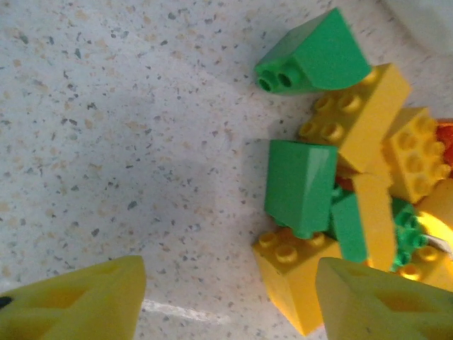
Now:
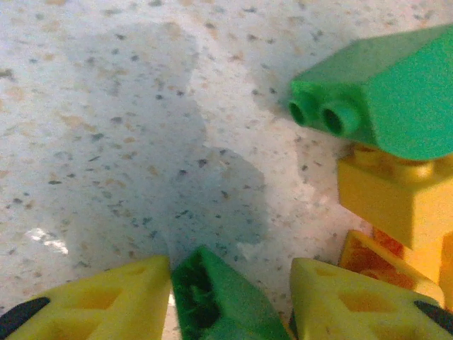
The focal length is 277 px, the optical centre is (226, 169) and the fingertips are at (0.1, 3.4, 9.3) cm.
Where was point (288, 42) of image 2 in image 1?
[247, 44]
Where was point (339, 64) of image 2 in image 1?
[280, 48]
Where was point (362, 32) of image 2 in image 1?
[290, 25]
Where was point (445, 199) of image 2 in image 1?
[372, 113]
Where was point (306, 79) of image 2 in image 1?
[264, 62]
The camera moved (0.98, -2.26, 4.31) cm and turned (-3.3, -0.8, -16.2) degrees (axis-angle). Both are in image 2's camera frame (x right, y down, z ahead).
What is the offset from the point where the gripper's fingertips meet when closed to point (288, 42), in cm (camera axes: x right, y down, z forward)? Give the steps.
Match in image 1: (247, 44)
Lens distortion: small
Corrected for the turn = (247, 44) rotated by (3.3, 0.8, 16.2) degrees = (289, 36)
Parallax in y = 36 - 42 = -6 px, too small to triangulate
Estimated depth ~ 8.1 cm
Right of the camera = (x - centre x) * depth / focal length = (288 - 226) * 8.1 / 277 = 1.8 cm
Down from the camera = (y - centre y) * depth / focal length = (42 - 169) * 8.1 / 277 = -3.7 cm
Offset = (right, down, depth) - fingertips = (1.8, -3.7, 8.1) - (0.1, 3.4, 9.3) = (1.7, -7.1, -1.2) cm
Between the fingers? no
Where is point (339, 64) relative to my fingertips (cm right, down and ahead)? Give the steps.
Match in image 1: (280, 48)
Lens distortion: small
Corrected for the turn = (280, 48) rotated by (3.3, 0.8, 16.2) degrees = (320, 49)
Parallax in x = 320 - 339 = -19 px
Pixels from centre = 320 - 226 = 94 px
Depth = (focal length * move right - pixels from centre * move ahead) / parallax = (277 * 0.98 - 94 * 4.31) / (-19) = (271.46 - 405.14) / (-19) = -133.68 / (-19) = 7.0 cm
Right of the camera = (x - centre x) * depth / focal length = (339 - 226) * 7.0 / 277 = 2.9 cm
Down from the camera = (y - centre y) * depth / focal length = (64 - 169) * 7.0 / 277 = -2.7 cm
Offset = (right, down, depth) - fingertips = (2.9, -2.7, 7.0) - (0.1, 3.4, 9.3) = (2.8, -6.1, -2.3) cm
Between the fingers? no
